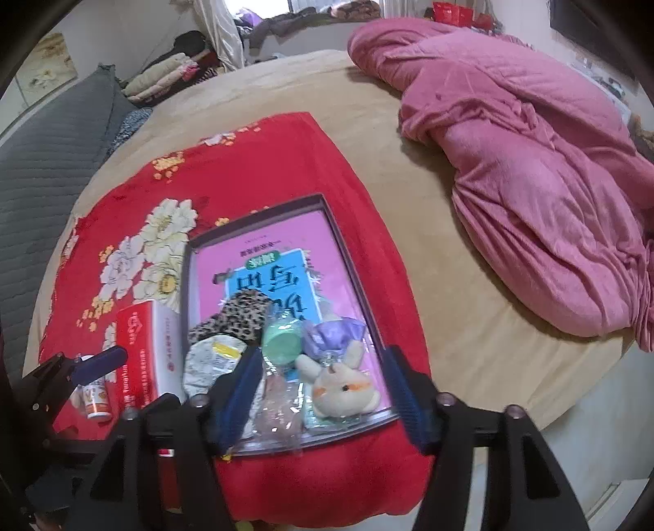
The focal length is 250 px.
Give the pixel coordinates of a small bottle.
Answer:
(96, 396)

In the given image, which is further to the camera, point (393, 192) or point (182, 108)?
point (182, 108)

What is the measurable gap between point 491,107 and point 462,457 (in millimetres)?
424

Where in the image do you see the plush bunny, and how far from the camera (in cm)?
(341, 390), 19.5 cm

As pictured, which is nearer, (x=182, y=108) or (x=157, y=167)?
(x=157, y=167)

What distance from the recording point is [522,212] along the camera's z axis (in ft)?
0.73

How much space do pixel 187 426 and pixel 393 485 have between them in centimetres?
24.0

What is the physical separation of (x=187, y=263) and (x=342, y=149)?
36.6 cm

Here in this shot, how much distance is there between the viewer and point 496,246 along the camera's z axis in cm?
25.8

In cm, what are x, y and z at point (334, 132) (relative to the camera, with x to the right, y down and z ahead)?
(2.3, -34.6, 49.4)

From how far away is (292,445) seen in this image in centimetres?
20.1

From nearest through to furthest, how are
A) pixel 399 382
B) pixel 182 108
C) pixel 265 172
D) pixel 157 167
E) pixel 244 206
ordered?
pixel 399 382 → pixel 244 206 → pixel 265 172 → pixel 157 167 → pixel 182 108

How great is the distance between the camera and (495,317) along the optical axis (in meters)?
0.26

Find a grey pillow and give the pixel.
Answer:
(49, 163)

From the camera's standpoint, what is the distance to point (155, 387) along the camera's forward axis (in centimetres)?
19.7

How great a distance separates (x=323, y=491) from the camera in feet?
0.64

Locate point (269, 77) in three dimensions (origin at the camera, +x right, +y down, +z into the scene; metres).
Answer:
(-0.258, -0.965, 0.846)

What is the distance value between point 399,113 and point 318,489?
25.92 inches

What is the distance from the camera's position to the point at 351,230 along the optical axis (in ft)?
1.11

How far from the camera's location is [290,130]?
491 millimetres
